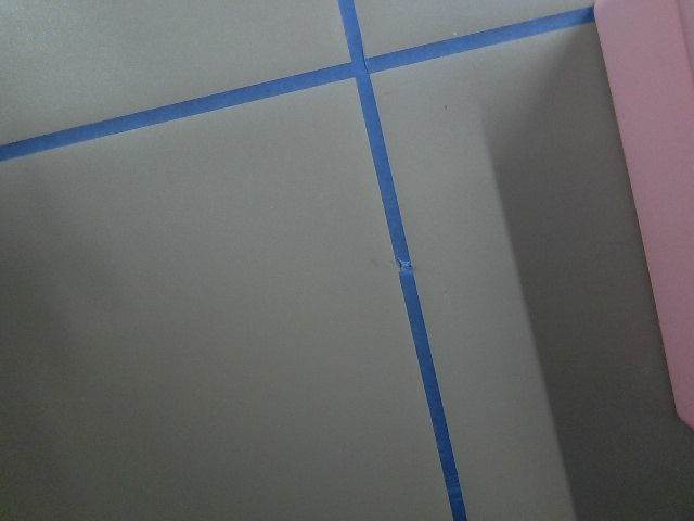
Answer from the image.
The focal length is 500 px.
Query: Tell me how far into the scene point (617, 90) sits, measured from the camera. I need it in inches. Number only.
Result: 12.8
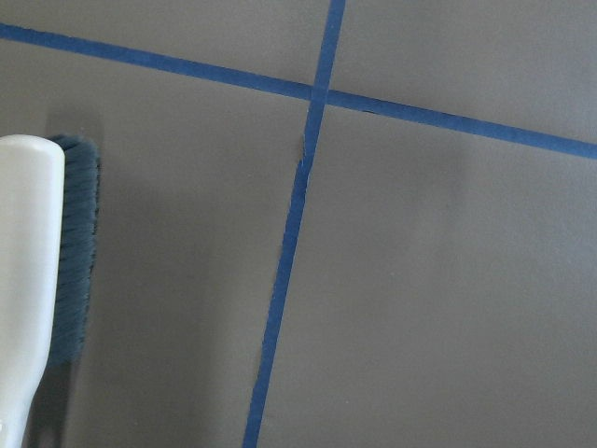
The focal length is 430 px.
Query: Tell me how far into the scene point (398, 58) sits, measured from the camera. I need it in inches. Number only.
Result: 11.5
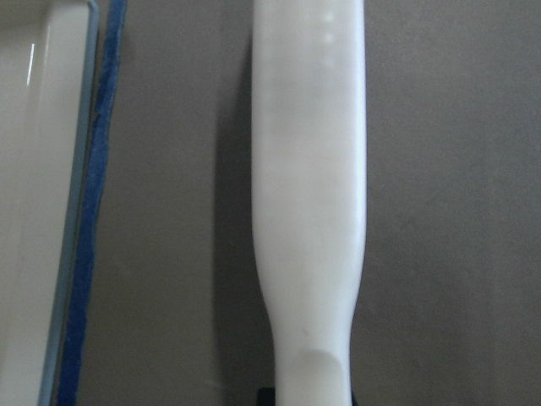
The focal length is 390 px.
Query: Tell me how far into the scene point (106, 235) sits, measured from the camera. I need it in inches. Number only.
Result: 7.7
